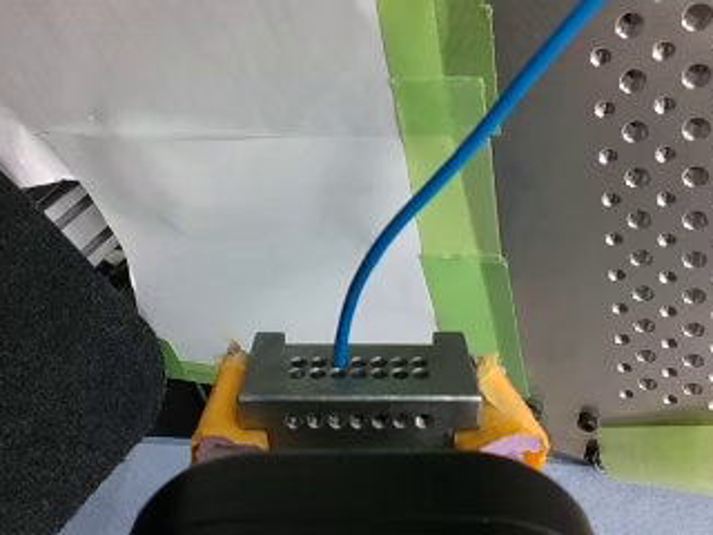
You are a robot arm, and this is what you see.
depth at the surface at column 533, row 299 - 32.4 cm.
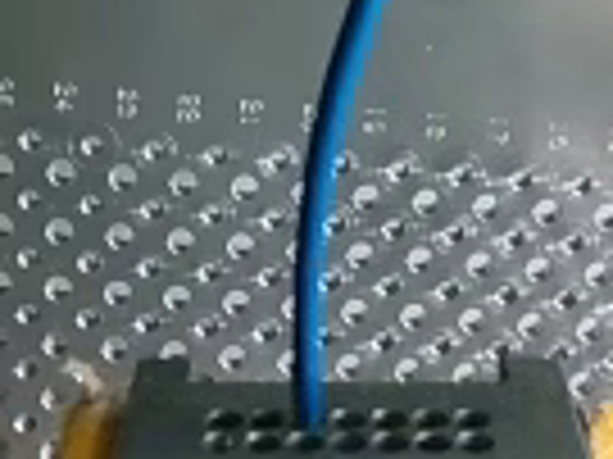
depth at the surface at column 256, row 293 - 45.7 cm.
